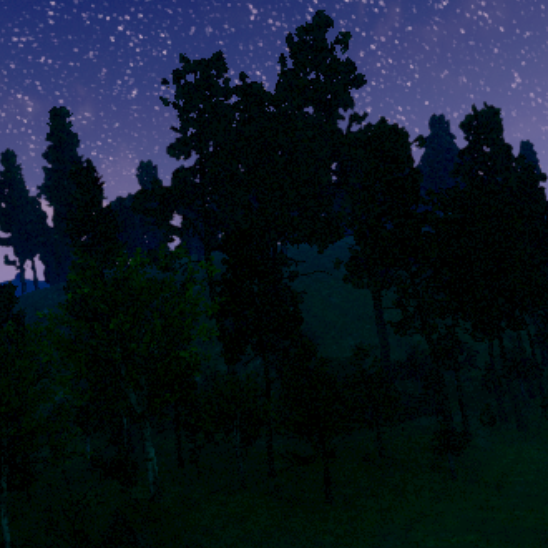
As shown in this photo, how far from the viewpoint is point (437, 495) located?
165 ft

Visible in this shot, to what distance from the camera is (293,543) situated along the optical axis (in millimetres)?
42177

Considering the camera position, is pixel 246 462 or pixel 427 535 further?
pixel 246 462

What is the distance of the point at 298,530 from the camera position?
44194 mm

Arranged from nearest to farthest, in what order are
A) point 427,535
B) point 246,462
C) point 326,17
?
point 427,535, point 246,462, point 326,17

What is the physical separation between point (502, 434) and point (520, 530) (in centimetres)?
2653

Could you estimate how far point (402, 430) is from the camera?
2600 inches

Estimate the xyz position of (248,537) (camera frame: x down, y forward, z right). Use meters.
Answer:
(20.35, 42.97, -2.40)

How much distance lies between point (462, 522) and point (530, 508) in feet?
18.5

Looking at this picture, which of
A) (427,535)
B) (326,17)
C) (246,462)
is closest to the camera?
(427,535)

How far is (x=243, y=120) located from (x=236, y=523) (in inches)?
2143

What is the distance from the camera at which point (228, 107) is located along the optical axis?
77.5 metres

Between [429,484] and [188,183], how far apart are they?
161 ft

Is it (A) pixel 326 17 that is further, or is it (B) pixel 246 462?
(A) pixel 326 17

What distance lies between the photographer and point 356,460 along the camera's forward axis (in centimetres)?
5653

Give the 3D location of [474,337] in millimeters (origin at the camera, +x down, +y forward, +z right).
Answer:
(6682, 62400, 21271)

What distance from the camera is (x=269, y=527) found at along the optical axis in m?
44.4

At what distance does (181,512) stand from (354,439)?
25.4m

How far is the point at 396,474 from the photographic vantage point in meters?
53.9

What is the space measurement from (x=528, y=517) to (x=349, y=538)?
1349 cm

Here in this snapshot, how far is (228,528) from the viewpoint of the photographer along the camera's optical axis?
4365cm

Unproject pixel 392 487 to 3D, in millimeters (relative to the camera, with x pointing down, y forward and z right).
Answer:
(18930, 51039, 10128)
